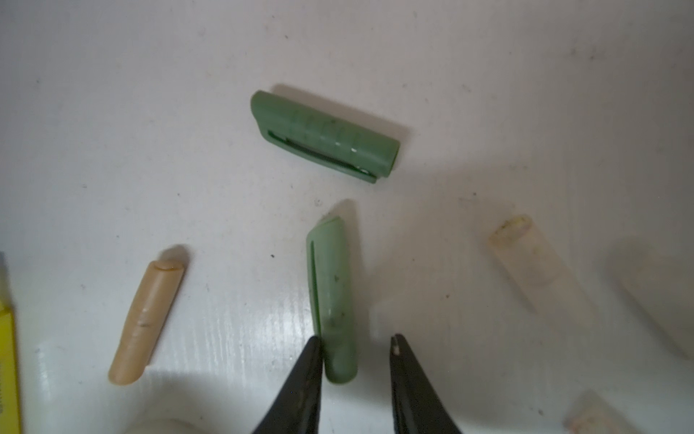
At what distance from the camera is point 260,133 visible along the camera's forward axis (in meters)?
0.10

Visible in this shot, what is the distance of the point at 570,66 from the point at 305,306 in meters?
0.13

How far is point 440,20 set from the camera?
88 millimetres

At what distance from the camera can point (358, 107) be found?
9.4 cm

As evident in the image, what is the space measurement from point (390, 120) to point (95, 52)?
0.456 feet

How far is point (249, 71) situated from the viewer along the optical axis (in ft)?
0.33

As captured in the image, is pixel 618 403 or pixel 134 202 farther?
pixel 134 202

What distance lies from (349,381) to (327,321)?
24mm

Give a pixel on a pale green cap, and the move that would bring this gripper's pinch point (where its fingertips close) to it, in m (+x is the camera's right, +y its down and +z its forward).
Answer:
[332,270], offset (-0.008, -0.029, -0.002)

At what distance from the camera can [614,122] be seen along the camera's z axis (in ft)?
0.27

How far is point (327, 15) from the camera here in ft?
0.31

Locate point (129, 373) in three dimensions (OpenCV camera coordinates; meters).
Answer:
(-0.100, 0.067, 0.107)

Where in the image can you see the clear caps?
(533, 259)

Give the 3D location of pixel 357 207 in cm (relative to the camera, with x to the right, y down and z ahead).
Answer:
(0.1, -0.1, 9.7)

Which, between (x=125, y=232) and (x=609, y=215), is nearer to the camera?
(x=609, y=215)

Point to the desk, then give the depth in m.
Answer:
[150,112], 0.108 m

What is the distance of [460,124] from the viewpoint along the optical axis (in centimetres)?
8.9

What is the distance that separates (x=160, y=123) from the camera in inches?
4.24

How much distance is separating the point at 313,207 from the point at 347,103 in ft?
0.13
